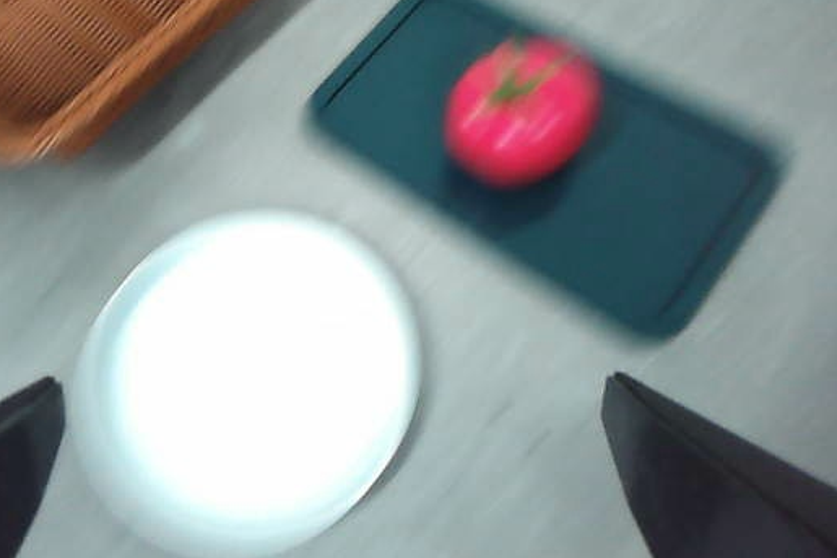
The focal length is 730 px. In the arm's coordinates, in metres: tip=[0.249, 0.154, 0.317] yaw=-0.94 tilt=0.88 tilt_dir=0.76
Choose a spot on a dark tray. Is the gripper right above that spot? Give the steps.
Dark tray: at (636, 228)
Where the gripper would land: (410, 552)
Offset right in the picture ≈ 0.140 m
Offset up in the picture ≈ 0.173 m
Picture right, in the arm's axes = (cos(yaw), sin(yaw)) = (cos(-0.94), sin(-0.94)) = (0.590, -0.808)
Picture up, in the arm's axes = (-sin(yaw), cos(yaw)) = (0.808, 0.590)
Move = offset right · picture right + offset up · picture up = 0.140 · (0.590, -0.808) + 0.173 · (0.808, 0.590) = (0.222, -0.011) m
Target = tip + move = (0.249, 0.154) + (0.222, -0.011) = (0.471, 0.143) m
Distance to move = √(0.222² + (-0.011)²) = 0.222 m
Lined up (within 0.02 m)? 0.222 ≥ 0.02, so no
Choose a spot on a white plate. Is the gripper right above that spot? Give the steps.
White plate: at (246, 386)
Where the gripper would land: (410, 552)
Offset right in the picture ≈ -0.090 m
Offset up in the picture ≈ 0.084 m
Picture right, in the arm's axes = (cos(yaw), sin(yaw)) = (cos(-0.94), sin(-0.94)) = (0.590, -0.808)
Picture up, in the arm's axes = (-sin(yaw), cos(yaw)) = (0.808, 0.590)
Move = offset right · picture right + offset up · picture up = -0.090 · (0.590, -0.808) + 0.084 · (0.808, 0.590) = (0.015, 0.122) m
Target = tip + move = (0.249, 0.154) + (0.015, 0.122) = (0.264, 0.276) m
Distance to move = √(0.015² + 0.122²) = 0.123 m
Lined up (within 0.02 m)? 0.123 ≥ 0.02, so no
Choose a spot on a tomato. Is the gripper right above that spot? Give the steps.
Tomato: at (524, 103)
Where the gripper would land: (410, 552)
Offset right in the picture ≈ 0.074 m
Offset up in the picture ≈ 0.220 m
Picture right, in the arm's axes = (cos(yaw), sin(yaw)) = (cos(-0.94), sin(-0.94)) = (0.590, -0.808)
Picture up, in the arm's axes = (-sin(yaw), cos(yaw)) = (0.808, 0.590)
Move = offset right · picture right + offset up · picture up = 0.074 · (0.590, -0.808) + 0.220 · (0.808, 0.590) = (0.221, 0.070) m
Target = tip + move = (0.249, 0.154) + (0.221, 0.070) = (0.470, 0.224) m
Distance to move = √(0.221² + 0.070²) = 0.232 m
Lined up (within 0.02 m)? 0.232 ≥ 0.02, so no
